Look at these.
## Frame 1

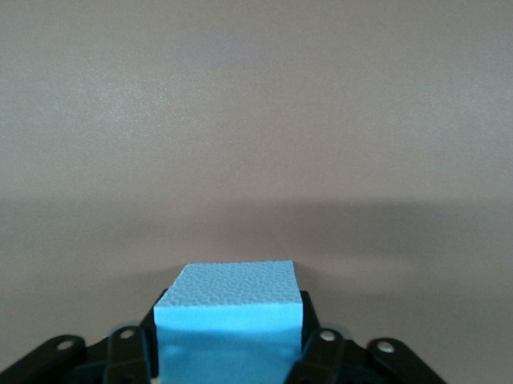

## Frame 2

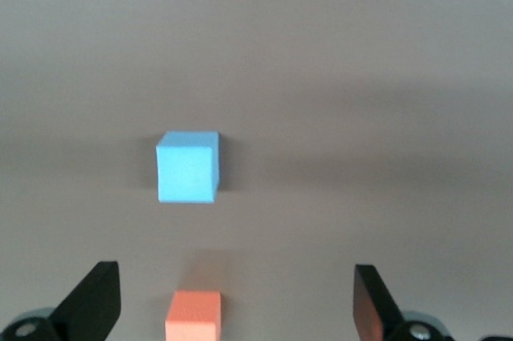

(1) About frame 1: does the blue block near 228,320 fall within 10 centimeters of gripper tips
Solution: yes
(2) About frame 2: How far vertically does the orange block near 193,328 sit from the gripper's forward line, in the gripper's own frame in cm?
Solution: 21.6 down
